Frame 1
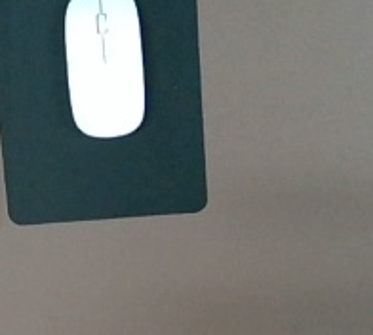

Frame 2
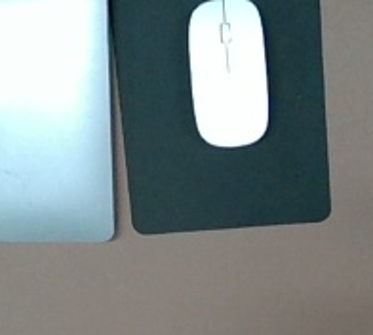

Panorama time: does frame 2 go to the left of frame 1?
yes
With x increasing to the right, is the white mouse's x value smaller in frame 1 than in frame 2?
yes
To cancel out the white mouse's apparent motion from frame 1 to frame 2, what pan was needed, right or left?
right
